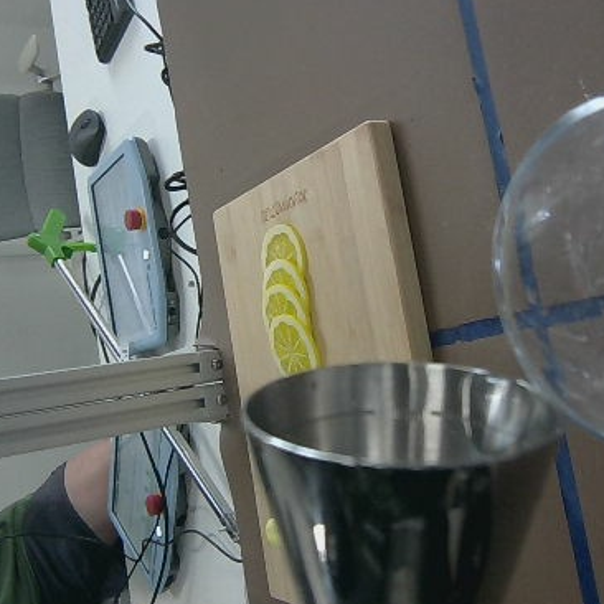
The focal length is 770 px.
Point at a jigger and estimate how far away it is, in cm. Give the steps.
Pixel: (395, 568)
Opposite edges: (274, 509), (532, 509)
Apparent span = 532 − 274 = 258 px
Physical span ≈ 6.2 cm
Depth = focal length × physical span / apparent span = 770 × 6.2 / 258 = 18.5 cm
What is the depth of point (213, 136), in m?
0.698
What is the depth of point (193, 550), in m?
1.050
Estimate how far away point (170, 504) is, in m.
1.046
